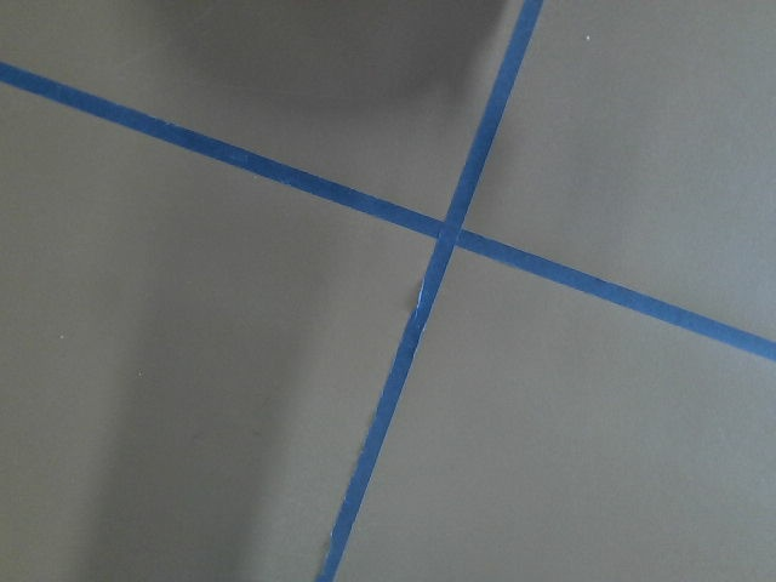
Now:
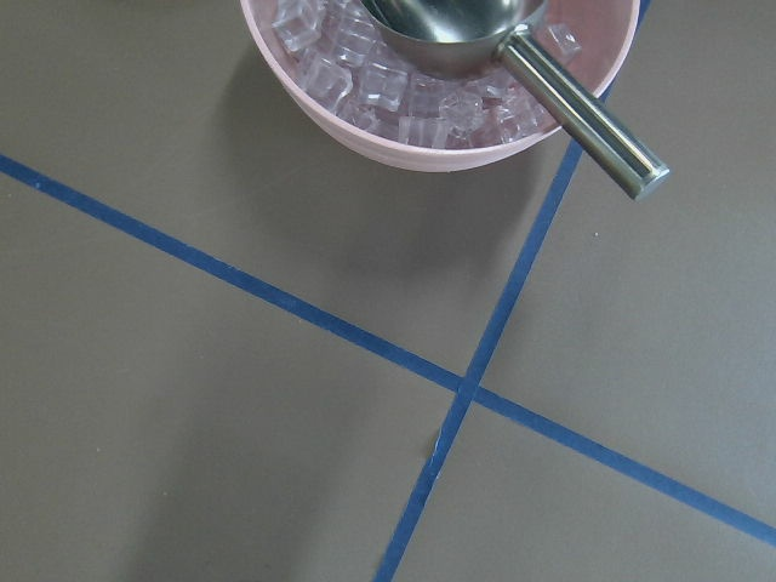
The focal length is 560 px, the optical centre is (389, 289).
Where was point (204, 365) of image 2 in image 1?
[158, 237]
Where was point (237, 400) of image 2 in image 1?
[199, 271]
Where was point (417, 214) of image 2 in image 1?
[375, 36]
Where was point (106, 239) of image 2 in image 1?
[23, 107]
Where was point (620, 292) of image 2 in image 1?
[617, 106]
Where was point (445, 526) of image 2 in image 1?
[437, 378]
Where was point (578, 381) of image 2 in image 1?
[572, 212]
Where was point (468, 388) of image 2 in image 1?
[450, 232]
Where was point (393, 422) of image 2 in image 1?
[371, 277]
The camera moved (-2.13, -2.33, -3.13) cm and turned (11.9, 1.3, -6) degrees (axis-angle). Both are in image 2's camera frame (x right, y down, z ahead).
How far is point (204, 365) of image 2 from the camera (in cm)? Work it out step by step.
Same point in image 1: (158, 237)
Lens distortion: small
With the camera's turn undone = (158, 237) rotated by (-11.9, -1.3, 6) degrees = (144, 329)
Disparity in x = 144 - 204 = -60 px
Pixels from centre = 144 - 389 = -245 px
Depth = (focal length * move right - pixels from centre * move ahead) / disparity = (560 * (-2.13) - (-245) * (-3.13)) / (-60) = (-1192.8 - 766.85) / (-60) = -1959.65 / (-60) = 32.7 cm
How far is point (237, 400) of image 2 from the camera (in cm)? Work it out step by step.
Same point in image 1: (199, 271)
Lens distortion: small
With the camera's turn undone = (199, 271) rotated by (-11.9, -1.3, 6) degrees = (179, 367)
Disparity in x = 179 - 237 = -58 px
Pixels from centre = 179 - 389 = -210 px
Depth = (focal length * move right - pixels from centre * move ahead) / disparity = (560 * (-2.13) - (-210) * (-3.13)) / (-58) = (-1192.8 - 657.3) / (-58) = -1850.1 / (-58) = 31.9 cm
